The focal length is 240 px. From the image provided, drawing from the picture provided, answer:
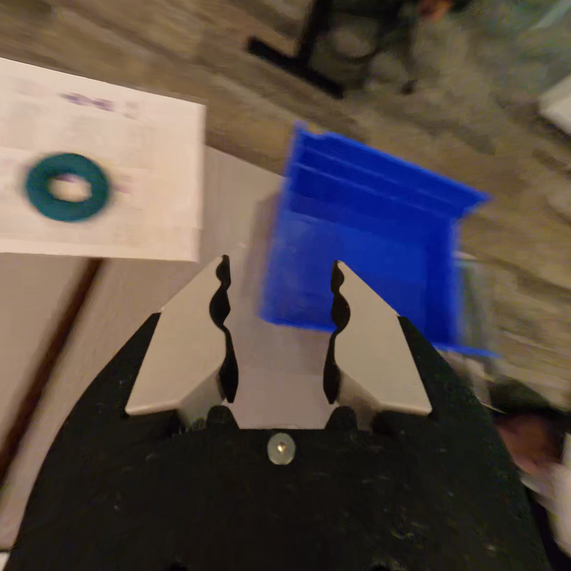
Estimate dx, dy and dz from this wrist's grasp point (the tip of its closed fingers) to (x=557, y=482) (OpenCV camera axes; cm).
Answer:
(26.4, 20.6, 8.0)

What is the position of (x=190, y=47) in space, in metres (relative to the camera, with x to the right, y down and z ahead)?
(-0.443, -1.116, 1.121)

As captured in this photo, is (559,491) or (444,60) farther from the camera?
(444,60)

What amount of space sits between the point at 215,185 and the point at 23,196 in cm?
18.8

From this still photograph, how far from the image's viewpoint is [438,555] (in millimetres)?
38

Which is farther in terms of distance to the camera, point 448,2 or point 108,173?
point 448,2

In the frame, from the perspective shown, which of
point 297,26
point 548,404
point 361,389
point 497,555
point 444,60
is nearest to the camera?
point 497,555

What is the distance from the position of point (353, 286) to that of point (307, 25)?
151.0 cm

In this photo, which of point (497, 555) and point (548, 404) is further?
point (548, 404)

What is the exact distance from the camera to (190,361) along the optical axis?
0.073 m

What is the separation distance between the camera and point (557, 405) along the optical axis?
4.941 ft

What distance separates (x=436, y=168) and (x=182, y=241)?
1802mm

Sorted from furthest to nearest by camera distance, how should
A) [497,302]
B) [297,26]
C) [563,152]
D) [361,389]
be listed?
[563,152]
[497,302]
[297,26]
[361,389]

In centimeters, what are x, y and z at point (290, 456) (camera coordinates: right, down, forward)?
(0.1, 3.7, 5.2)

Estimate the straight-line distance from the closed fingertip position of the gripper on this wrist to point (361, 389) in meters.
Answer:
0.099

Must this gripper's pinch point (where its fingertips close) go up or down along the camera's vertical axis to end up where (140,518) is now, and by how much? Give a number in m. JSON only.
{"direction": "down", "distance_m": 0.054}

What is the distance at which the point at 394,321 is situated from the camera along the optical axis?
0.294ft

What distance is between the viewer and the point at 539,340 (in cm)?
157.0

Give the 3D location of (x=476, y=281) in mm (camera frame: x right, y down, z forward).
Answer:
(336, -7, 421)

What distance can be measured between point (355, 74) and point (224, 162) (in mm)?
1652

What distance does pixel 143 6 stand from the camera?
1.079 m

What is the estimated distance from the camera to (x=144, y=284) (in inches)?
10.44

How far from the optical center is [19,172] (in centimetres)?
24.4

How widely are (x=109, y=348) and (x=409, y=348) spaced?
0.918 ft

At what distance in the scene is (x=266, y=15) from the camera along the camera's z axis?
4.259 feet

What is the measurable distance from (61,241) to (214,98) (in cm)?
120.4

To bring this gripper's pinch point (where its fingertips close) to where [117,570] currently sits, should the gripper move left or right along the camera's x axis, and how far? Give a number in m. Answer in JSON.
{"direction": "left", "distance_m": 0.025}
